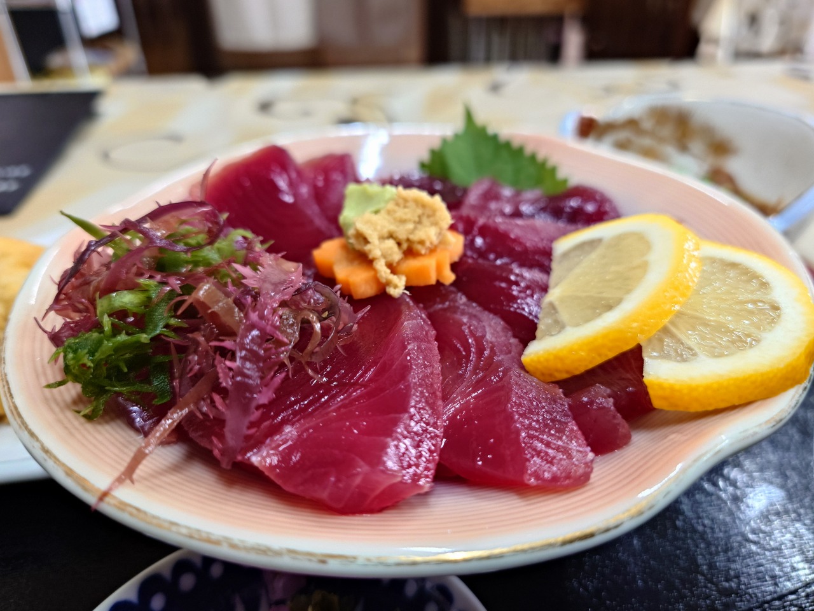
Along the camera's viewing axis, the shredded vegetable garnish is 16.3 centimeters out.
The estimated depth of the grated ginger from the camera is 18.9 centimeters.
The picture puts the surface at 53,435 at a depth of 15.2 centimeters.
